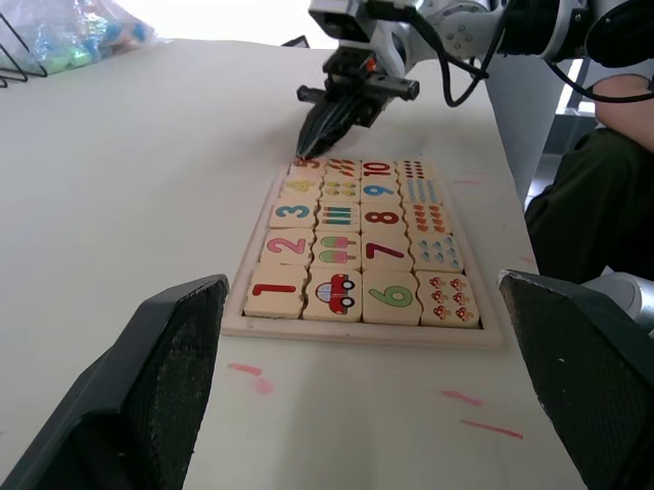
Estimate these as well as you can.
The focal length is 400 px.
Distance, the puzzle board at (360,257) to the tile at (332,288), in centimetres? Answer in a sentence.
My estimate is 3.1cm.
Before I pick it up, is the tile at (332,288) wider than 1cm? (Y/N)
Y
